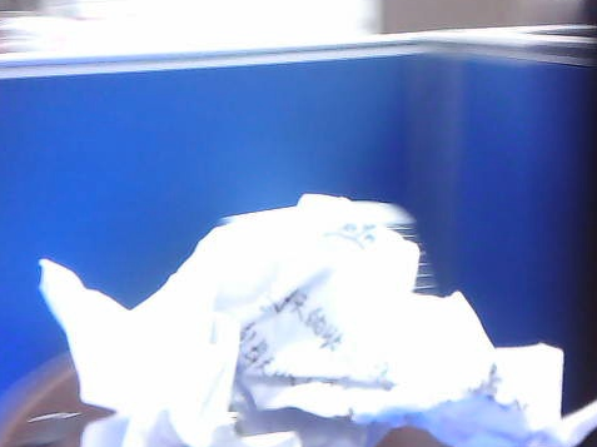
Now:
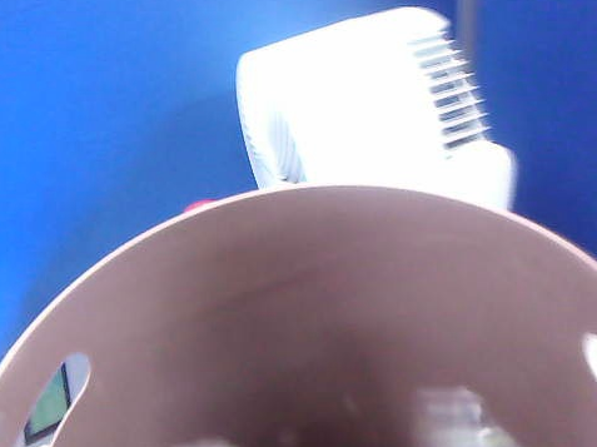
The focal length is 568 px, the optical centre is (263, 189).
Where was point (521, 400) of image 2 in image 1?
out of view
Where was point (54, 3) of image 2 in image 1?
[120, 158]
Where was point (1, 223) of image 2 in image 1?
[30, 322]
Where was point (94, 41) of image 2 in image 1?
[143, 190]
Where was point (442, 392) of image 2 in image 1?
out of view
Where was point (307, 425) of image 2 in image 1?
out of view
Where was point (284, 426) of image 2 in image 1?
out of view
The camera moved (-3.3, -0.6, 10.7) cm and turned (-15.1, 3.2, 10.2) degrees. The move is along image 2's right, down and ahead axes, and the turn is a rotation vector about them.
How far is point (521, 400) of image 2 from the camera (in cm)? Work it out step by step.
Same point in image 1: out of view, so can't triangulate
Depth by eye ≈ 22.3 cm
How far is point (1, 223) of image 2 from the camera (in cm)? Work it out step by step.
Same point in image 1: (30, 322)
Lens distortion: small
Corrected for the turn = (30, 322) rotated by (15.1, -3.2, -10.2) degrees = (15, 213)
Shift in x = 15 − 1 = 14 px
Pixels from centre = 15 − 263 = -248 px
Depth = (focal length × move right − pixels from centre × move ahead) / shift = (568 × (-3.3) − (-248) × 10.7) / 14 = (-1874.4 − (-2653.6)) / 14 = 779.2 / 14 = 55.7 cm
